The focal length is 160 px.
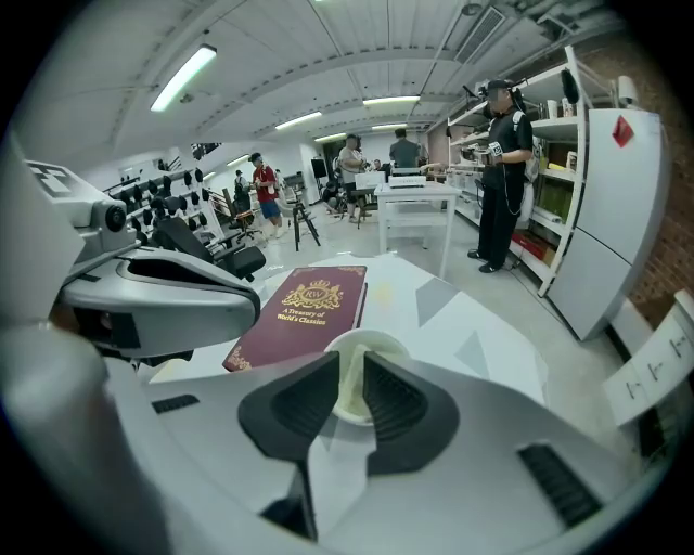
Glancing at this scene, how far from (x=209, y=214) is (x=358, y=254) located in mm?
3126

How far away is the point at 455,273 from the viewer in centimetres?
143.3

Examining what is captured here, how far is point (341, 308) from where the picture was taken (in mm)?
215

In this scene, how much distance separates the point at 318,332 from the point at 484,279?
1693 millimetres

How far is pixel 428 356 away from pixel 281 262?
234.9cm

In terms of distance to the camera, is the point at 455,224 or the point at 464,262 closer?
the point at 464,262

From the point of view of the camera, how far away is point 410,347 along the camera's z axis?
0.659 feet

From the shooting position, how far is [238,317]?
0.250ft

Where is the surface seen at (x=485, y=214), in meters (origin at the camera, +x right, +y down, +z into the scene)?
(1.310, -0.593, 1.307)

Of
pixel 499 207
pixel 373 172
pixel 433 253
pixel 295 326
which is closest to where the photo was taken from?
pixel 295 326

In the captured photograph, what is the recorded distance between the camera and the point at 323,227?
3264mm

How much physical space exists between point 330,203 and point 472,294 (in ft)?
12.60

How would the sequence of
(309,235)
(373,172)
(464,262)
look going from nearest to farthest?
1. (464,262)
2. (373,172)
3. (309,235)

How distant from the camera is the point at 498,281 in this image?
48.51 inches

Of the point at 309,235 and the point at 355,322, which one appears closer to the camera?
the point at 355,322

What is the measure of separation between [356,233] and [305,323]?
2593mm

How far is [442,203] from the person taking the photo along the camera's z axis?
3164 millimetres

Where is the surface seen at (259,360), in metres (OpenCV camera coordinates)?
(-0.109, 0.101, 0.164)

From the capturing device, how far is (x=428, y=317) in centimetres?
23.4

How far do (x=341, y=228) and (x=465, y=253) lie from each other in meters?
2.15

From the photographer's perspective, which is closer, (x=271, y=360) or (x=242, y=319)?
(x=242, y=319)

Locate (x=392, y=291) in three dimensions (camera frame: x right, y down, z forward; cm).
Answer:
(7.3, 3.2, 29.9)

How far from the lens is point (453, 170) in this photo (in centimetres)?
255.8
